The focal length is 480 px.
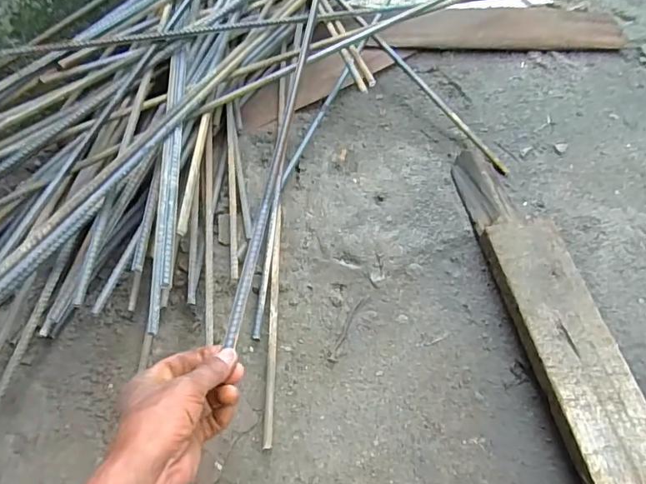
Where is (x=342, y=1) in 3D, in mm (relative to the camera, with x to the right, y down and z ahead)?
(34, -420, 852)

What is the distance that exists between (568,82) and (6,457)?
1006 mm

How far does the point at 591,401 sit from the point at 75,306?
640mm

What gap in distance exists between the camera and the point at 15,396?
581 mm

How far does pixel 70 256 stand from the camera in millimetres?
619

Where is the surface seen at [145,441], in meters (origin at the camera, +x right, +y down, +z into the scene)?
(-0.125, 0.140, 0.338)

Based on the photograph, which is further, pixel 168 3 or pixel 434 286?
pixel 168 3

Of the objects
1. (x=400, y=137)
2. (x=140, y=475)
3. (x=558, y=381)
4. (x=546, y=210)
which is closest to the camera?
(x=140, y=475)

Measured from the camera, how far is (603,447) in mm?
507

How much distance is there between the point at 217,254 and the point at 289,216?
0.117 meters

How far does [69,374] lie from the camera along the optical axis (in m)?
0.605

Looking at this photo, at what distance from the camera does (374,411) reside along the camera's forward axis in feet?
1.915

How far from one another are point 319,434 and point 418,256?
10.71 inches

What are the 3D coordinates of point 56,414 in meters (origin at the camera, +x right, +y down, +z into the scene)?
(-0.321, 0.208, 0.578)

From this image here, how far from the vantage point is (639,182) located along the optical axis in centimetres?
74.2

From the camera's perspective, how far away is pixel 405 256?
0.673 meters

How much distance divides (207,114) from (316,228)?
0.215m

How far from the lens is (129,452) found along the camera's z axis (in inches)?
12.95

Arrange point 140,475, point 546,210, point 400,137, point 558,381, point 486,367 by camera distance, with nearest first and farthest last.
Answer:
point 140,475 < point 558,381 < point 486,367 < point 546,210 < point 400,137

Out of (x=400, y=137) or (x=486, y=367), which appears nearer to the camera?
(x=486, y=367)

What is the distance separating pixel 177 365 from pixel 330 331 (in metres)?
0.249

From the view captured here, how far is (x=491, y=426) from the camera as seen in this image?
57.1 centimetres

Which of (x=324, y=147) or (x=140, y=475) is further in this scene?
(x=324, y=147)
